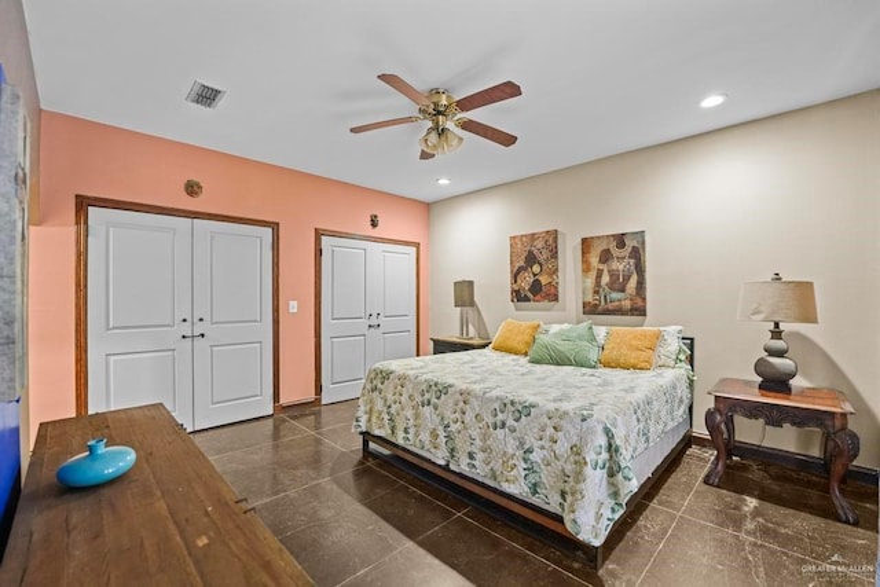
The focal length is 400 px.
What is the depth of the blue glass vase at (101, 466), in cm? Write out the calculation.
Edges: (56, 477), (136, 454)
Real size ≈ 25.4 cm
Size in the image = √((136 − 56)² + (477 − 454)²) = 83 px
Distance = focal length × real size ÷ size in the image = 400 × 25.4 ÷ 83 = 122.4 cm
